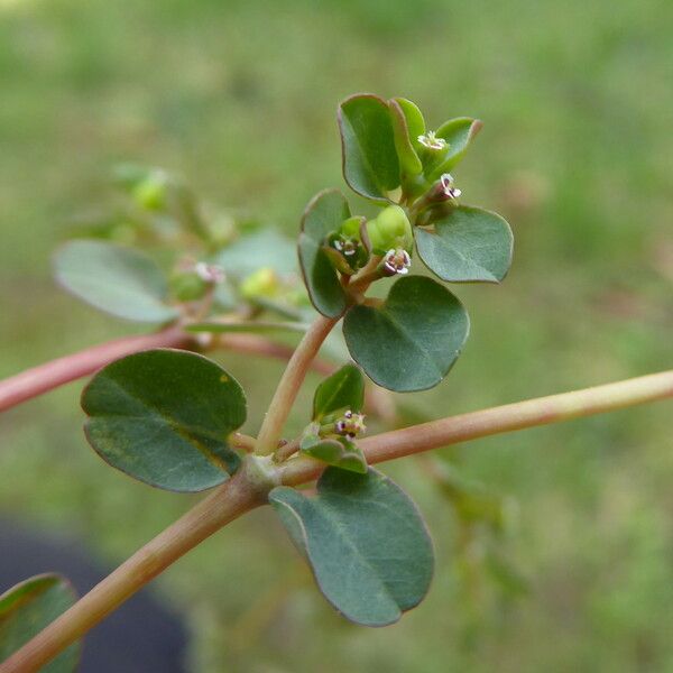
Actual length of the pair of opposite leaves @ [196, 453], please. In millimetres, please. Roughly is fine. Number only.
15
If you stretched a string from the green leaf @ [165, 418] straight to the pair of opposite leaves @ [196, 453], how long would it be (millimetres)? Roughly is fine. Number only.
2
